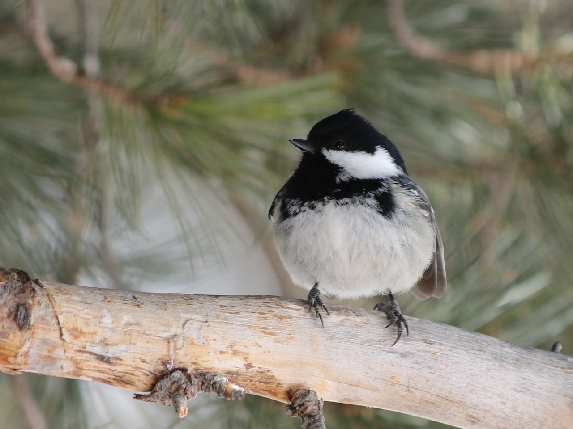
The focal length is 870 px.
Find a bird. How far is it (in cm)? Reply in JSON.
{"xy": [356, 220], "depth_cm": 26.9}
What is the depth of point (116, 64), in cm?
29.9
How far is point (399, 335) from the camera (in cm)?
25.3
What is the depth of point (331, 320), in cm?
25.0
